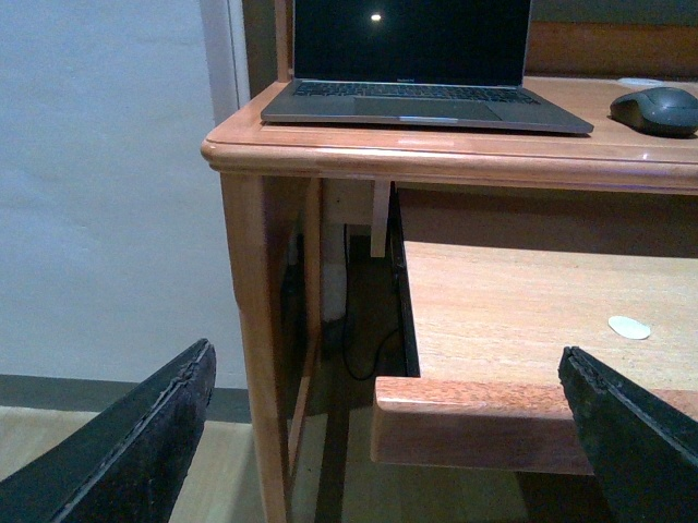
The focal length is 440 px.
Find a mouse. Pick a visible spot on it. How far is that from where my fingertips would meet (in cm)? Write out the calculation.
Where the fingertips would meet: pixel (386, 359), depth ~ 10.2 cm
Mouse: pixel (658, 109), depth ~ 39.2 cm
Ahead = object depth - fingertip depth = 39.2 - 10.2 = 29.0 cm
Right of the fingertips ~ 27.2 cm
Down from the fingertips ~ -16.5 cm
Distance = sqrt(ahead**2 + right**2 + down**2) = sqrt(29.0**2 + 27.2**2 + (-16.5)**2) = 43.0 cm
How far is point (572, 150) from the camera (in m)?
0.346
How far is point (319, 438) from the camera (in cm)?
93.2
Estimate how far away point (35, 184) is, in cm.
67.0
